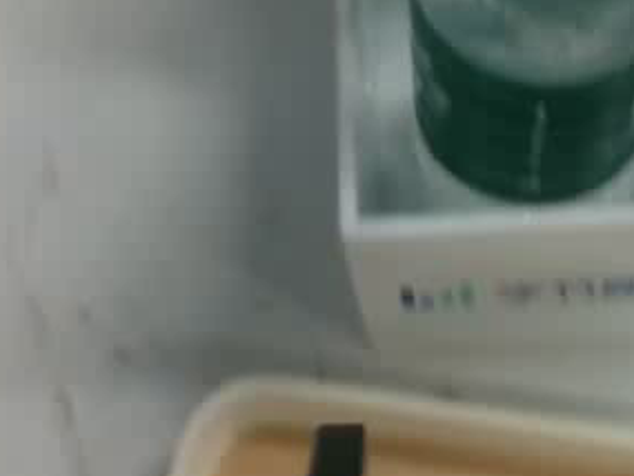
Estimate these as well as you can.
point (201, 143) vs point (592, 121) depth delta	10 cm.
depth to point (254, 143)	38 cm.
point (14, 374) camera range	37 cm.
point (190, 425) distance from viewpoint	34 cm.
